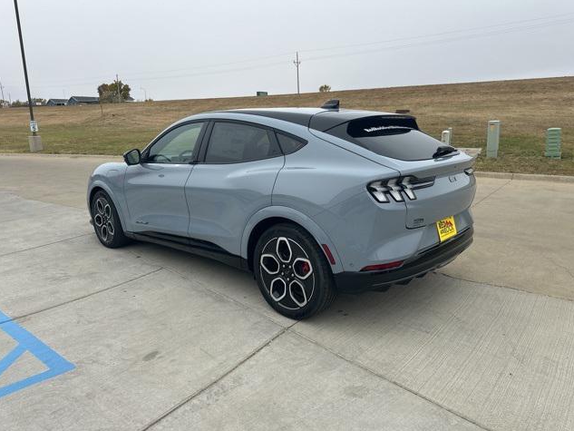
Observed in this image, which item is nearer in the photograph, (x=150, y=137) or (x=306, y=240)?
(x=306, y=240)

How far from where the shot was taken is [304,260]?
132 inches

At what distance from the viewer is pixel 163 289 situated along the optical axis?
421cm

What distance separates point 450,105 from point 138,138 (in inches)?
772

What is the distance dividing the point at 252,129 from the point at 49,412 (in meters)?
2.46

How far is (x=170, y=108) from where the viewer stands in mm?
48907

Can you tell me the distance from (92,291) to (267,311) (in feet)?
5.60

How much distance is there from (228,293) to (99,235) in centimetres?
242

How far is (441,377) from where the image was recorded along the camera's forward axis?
2.80 metres

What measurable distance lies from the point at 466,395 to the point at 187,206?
2.77 meters

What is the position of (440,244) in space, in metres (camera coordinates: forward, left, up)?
(3.39, -1.13, -0.21)

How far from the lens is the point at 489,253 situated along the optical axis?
4.98m

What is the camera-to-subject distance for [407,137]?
3.68 meters

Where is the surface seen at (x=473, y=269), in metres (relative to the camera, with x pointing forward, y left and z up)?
(4.53, -1.84, -0.54)

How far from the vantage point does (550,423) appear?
7.85ft

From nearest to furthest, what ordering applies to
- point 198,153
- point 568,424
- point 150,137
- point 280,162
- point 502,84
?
1. point 568,424
2. point 280,162
3. point 198,153
4. point 150,137
5. point 502,84

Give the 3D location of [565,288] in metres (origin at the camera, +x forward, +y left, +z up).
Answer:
(4.03, -2.44, -0.64)

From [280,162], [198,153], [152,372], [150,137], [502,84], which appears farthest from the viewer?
[502,84]

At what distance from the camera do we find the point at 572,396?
2.60 meters

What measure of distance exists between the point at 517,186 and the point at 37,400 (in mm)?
8416

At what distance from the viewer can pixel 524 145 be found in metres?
13.1

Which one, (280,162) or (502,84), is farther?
(502,84)

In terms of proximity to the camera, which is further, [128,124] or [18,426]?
[128,124]
